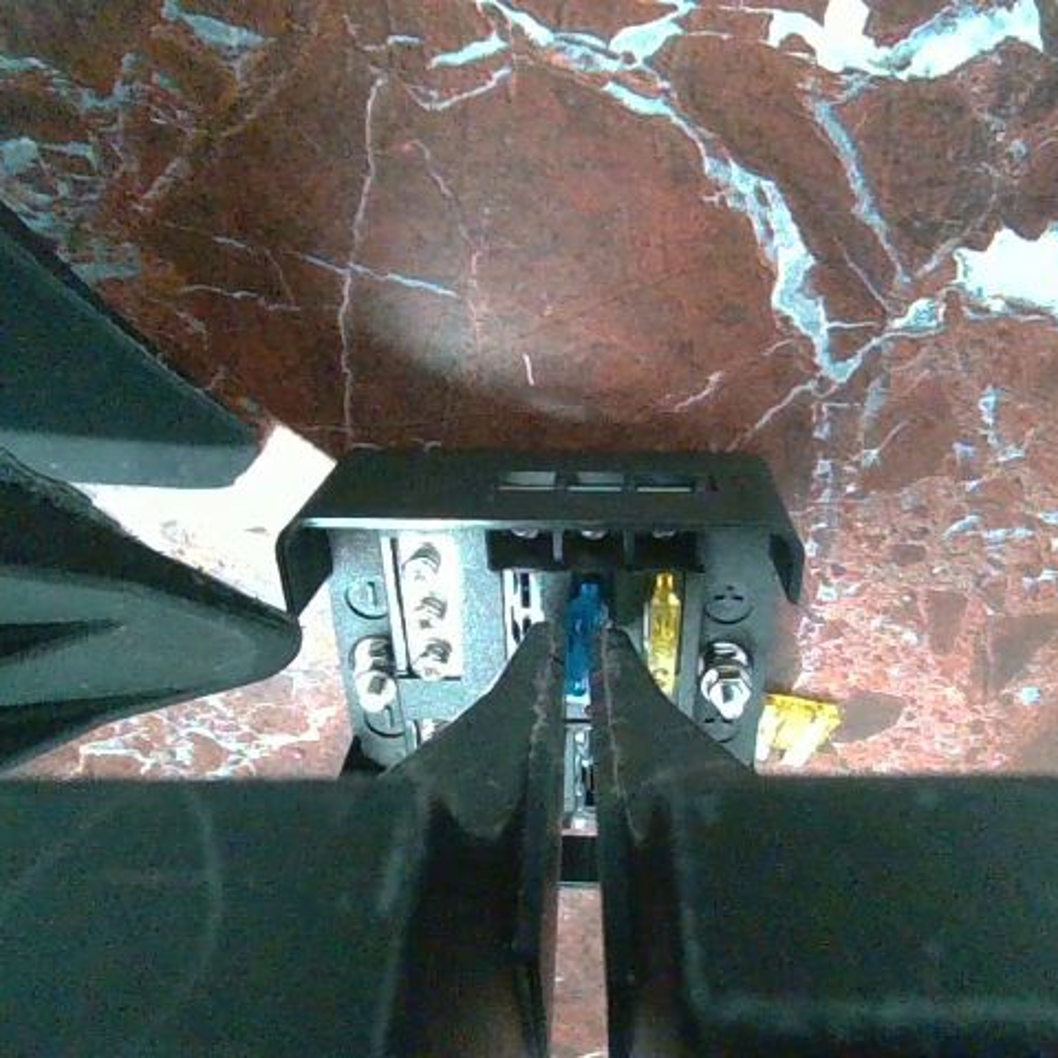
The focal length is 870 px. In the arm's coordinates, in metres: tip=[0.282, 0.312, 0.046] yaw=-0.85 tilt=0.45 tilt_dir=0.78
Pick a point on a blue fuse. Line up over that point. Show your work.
Blue fuse: at (585, 611)
Going straight down, the gripper lands at: (557, 618)
Offset right in the image ≈ 0.005 m
Offset up in the image ≈ 0.003 m
Image right, in the arm's axes = (cos(yaw), sin(yaw)) = (cos(-0.85), sin(-0.85)) = (0.660, -0.751)
Image up, in the arm's axes = (-sin(yaw), cos(yaw)) = (0.751, 0.660)
Move = offset right × image right + offset up × image up = 0.005 × (0.660, -0.751) + 0.003 × (0.751, 0.660) = (0.006, -0.002) m
Goal = tip + move = (0.282, 0.312) + (0.006, -0.002) = (0.288, 0.310) m
Distance to move = √(0.006² + (-0.002)²) = 0.006 m
Lined up to begin with (within 0.02 m)? 0.006 < 0.02, so yes
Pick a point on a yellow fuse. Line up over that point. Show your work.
Yellow fuse: at (662, 611)
Going straight down, the gripper lands at: (557, 618)
Offset right in the image ≈ 0.019 m
Offset up in the image ≈ 0.002 m
Image right, in the arm's axes = (cos(yaw), sin(yaw)) = (cos(-0.85), sin(-0.85)) = (0.660, -0.751)
Image up, in the arm's axes = (-sin(yaw), cos(yaw)) = (0.751, 0.660)
Move = offset right × image right + offset up × image up = 0.019 × (0.660, -0.751) + 0.002 × (0.751, 0.660) = (0.014, -0.013) m
Goal = tip + move = (0.282, 0.312) + (0.014, -0.013) = (0.296, 0.299) m
Distance to move = √(0.014² + (-0.013)²) = 0.019 m
Lined up to begin with (within 0.02 m)? 0.019 < 0.02, so yes
